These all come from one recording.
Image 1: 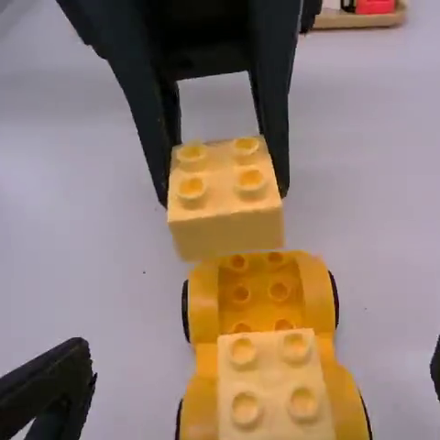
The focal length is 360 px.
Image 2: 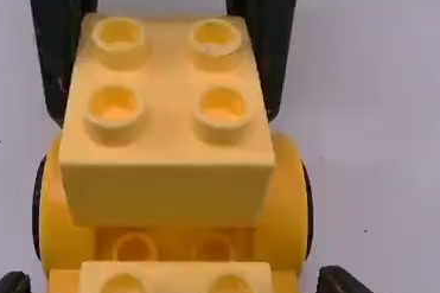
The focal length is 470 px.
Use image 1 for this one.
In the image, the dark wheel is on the right.
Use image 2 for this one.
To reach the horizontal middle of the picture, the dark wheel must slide right.
